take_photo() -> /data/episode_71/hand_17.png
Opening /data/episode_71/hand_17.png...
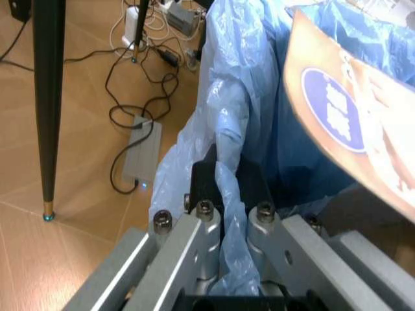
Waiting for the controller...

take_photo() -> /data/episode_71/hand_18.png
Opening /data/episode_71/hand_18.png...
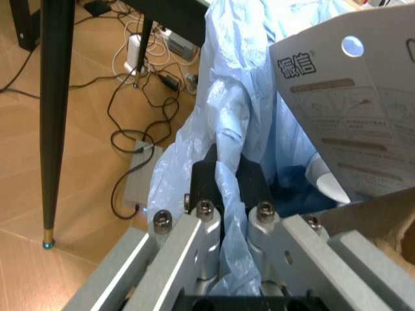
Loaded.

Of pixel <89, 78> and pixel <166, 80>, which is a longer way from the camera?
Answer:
pixel <166, 80>
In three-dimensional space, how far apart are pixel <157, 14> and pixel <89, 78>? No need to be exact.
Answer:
1040 mm
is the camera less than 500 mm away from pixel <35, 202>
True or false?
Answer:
false
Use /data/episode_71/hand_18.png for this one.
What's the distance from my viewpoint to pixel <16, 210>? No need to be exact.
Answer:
706 mm
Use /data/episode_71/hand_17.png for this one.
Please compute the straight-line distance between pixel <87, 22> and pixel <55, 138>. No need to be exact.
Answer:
908 mm
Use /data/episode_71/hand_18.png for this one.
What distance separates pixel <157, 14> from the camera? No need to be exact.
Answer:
245 mm
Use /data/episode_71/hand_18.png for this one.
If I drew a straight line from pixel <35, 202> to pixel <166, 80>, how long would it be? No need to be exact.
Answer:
836 mm
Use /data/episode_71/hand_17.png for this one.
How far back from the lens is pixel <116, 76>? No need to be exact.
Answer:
1083 mm
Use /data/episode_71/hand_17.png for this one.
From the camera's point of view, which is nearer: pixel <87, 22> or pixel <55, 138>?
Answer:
pixel <55, 138>
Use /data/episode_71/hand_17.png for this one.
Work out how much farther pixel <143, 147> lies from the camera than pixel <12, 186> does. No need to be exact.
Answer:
218 mm
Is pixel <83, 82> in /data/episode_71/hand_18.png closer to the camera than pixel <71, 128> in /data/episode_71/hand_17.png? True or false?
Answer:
false
